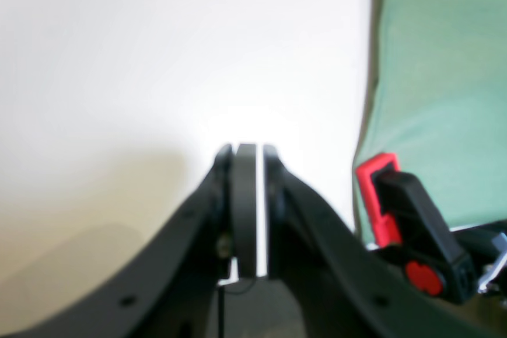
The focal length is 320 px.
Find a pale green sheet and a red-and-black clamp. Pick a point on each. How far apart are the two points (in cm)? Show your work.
Pale green sheet: at (498, 121), depth ≈ 30.8 cm
Red-and-black clamp: at (415, 240), depth ≈ 20.5 cm
Difference across the image ≈ 16.6 cm
Depth difference = 30.8 - 20.5 = 10.3 cm
Distance = sqrt(difference across the image^2 + depth difference^2) = sqrt(16.6^2 + 10.3^2) = 19.5 cm
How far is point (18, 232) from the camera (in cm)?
14.7
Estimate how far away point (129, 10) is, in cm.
15.9
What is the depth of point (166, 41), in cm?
16.8
